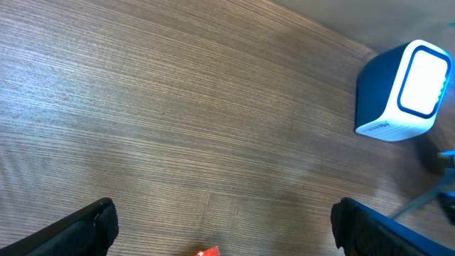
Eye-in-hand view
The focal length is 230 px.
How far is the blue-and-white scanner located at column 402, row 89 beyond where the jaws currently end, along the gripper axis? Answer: Approximately 8.3 inches
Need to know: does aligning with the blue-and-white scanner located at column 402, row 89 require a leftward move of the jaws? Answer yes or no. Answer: No
